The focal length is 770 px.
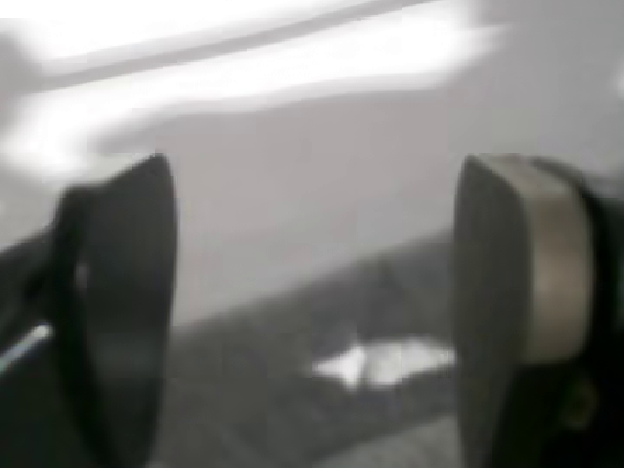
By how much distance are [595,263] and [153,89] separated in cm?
18.2

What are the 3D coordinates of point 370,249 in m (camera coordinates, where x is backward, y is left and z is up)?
(-0.205, -0.016, -0.004)

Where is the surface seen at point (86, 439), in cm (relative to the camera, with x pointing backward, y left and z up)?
(-9.2, 2.7, -2.5)

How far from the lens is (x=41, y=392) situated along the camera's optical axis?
8.4 centimetres

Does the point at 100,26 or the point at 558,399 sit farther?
the point at 100,26

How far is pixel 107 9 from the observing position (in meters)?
0.25

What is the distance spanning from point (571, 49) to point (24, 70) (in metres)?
0.17

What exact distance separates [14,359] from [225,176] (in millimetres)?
149

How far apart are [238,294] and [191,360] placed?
2.4 cm

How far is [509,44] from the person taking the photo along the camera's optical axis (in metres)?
0.20

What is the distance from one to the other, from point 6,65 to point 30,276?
19.2 cm

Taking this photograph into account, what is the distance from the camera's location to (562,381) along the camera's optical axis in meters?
0.08

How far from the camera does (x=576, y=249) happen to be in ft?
0.27

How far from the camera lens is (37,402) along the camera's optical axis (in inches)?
3.26

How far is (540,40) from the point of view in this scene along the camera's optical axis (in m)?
0.20

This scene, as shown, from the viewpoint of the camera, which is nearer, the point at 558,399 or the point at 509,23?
the point at 558,399

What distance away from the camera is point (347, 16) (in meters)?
0.22

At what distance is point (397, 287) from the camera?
0.20 meters

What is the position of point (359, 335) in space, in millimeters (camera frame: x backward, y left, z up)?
(-205, -13, -27)

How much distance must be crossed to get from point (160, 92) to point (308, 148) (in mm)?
53

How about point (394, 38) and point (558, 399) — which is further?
point (394, 38)
